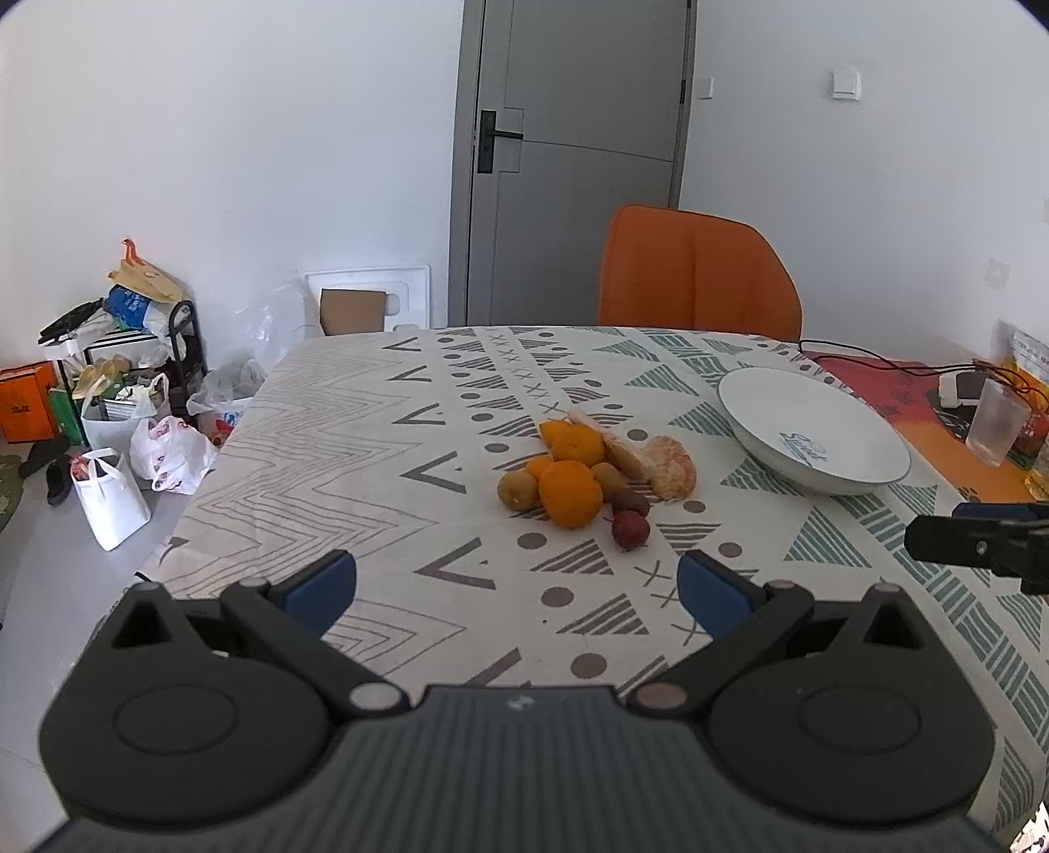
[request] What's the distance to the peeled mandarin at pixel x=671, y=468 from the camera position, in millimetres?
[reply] 352 mm
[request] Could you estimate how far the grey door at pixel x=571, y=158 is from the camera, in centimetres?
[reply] 155.3 cm
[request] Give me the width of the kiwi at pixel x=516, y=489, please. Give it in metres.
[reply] 0.026 m
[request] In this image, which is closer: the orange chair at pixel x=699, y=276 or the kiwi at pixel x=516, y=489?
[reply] The kiwi
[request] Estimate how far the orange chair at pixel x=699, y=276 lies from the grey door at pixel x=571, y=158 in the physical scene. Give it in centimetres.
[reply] 95.6 cm
